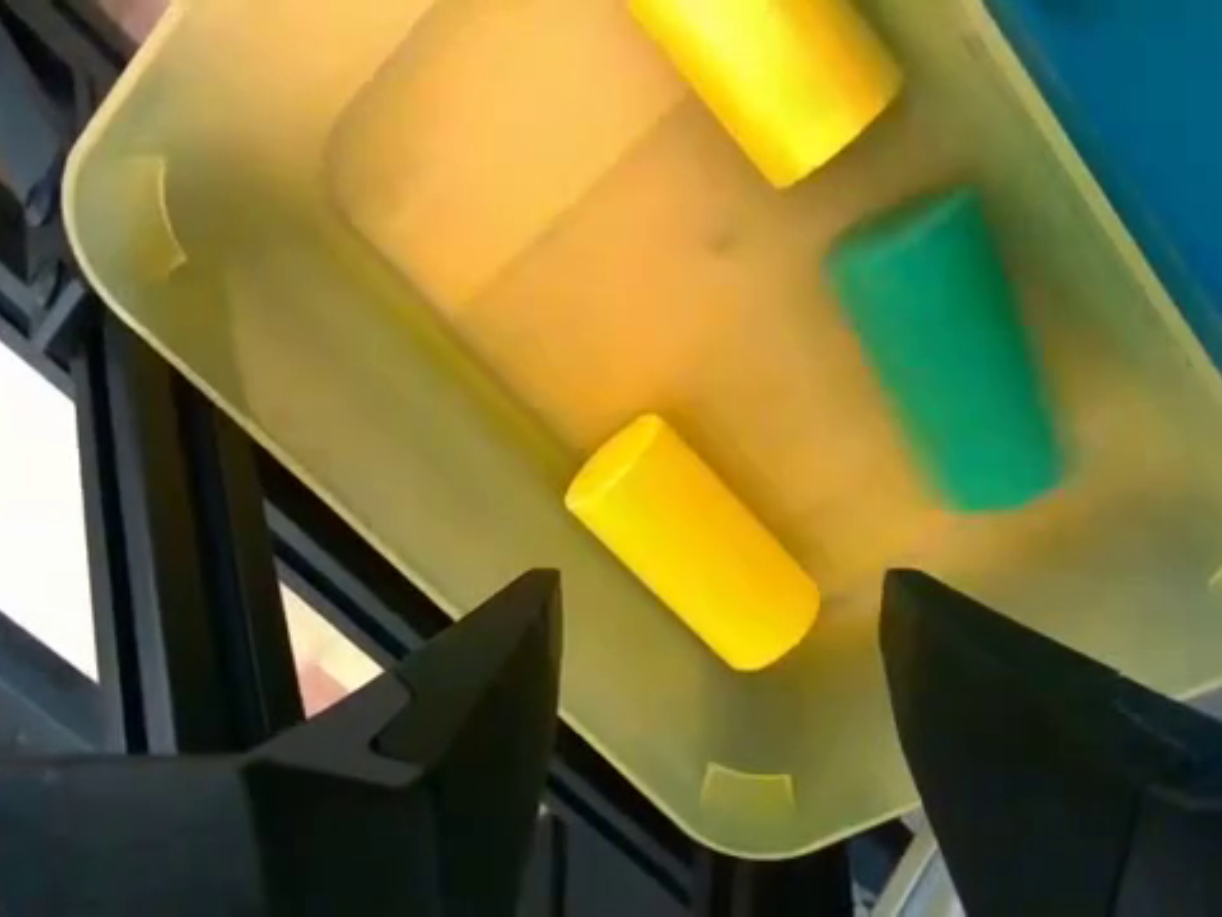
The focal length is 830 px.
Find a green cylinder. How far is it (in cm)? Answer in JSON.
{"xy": [917, 276], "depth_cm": 15.4}
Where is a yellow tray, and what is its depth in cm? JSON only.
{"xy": [431, 227], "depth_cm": 19.1}
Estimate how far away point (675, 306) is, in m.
0.191
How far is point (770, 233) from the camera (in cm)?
18.0
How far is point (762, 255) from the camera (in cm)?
18.3
